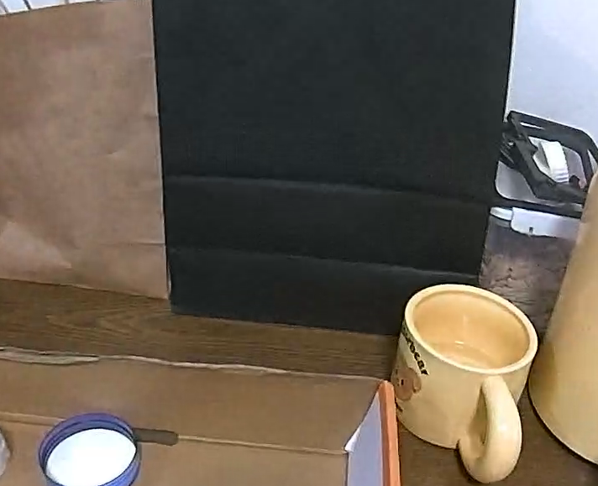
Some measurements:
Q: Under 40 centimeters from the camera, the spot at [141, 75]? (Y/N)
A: N
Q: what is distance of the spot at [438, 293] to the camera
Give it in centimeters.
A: 44.4 centimeters
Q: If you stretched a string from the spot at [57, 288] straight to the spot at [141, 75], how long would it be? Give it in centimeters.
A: 22.2 centimeters
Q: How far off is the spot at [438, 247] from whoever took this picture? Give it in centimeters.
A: 48.2 centimeters
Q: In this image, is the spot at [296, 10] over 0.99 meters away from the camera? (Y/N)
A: N
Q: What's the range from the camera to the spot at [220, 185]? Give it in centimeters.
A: 47.9 centimeters
